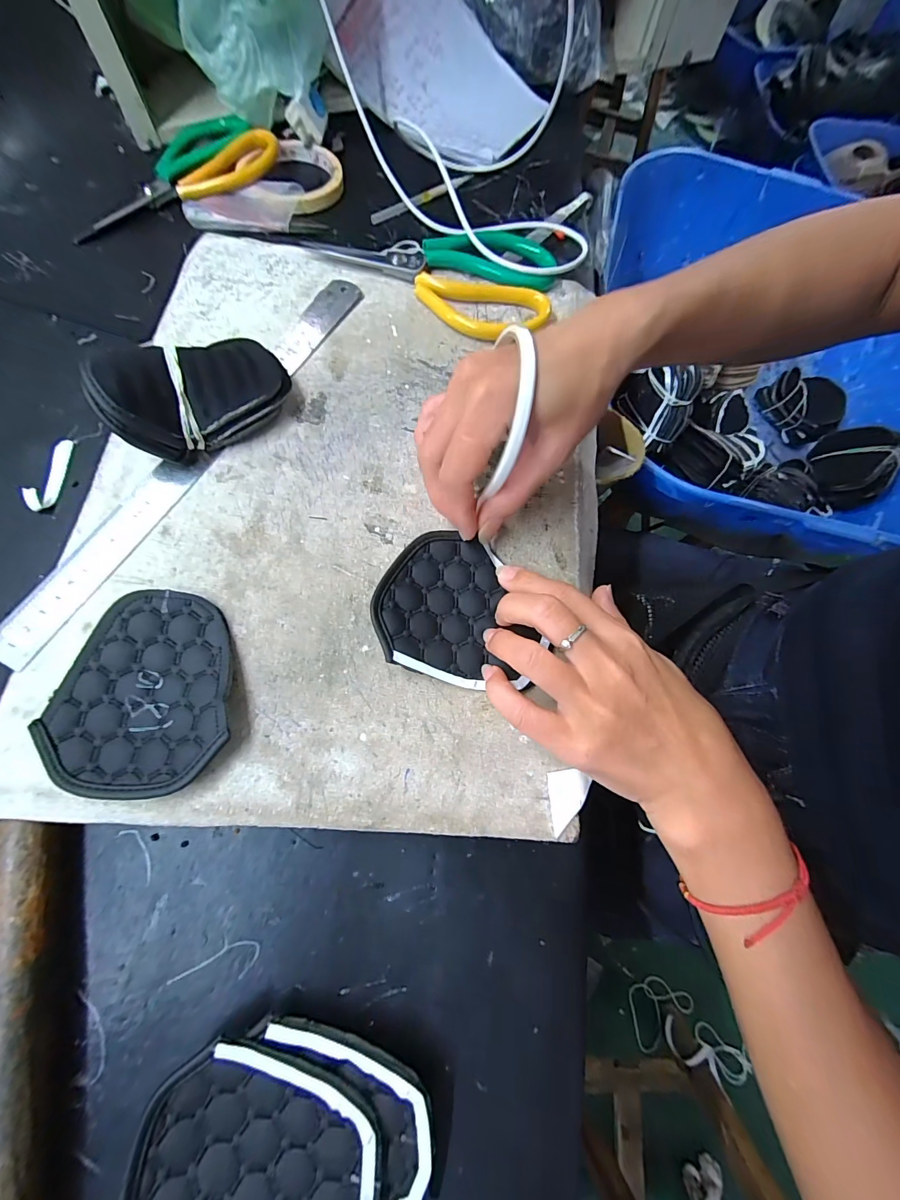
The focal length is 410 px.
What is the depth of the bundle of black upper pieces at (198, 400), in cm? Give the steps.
Edge pixels: (84, 394), (291, 380)
Physical span ≈ 12.7 cm
Apparent span = √((291 - 84)² + (394 - 380)²) = 207 px
Depth = focal length × physical span / apparent span = 410 × 12.7 / 207 = 25.2 cm
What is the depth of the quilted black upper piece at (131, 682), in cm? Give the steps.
Edge pixels: (132, 592), (132, 800)
Physical span ≈ 10.7 cm
Apparent span = 800 - 592 = 208 px
Depth = focal length × physical span / apparent span = 410 × 10.7 / 208 = 21.1 cm
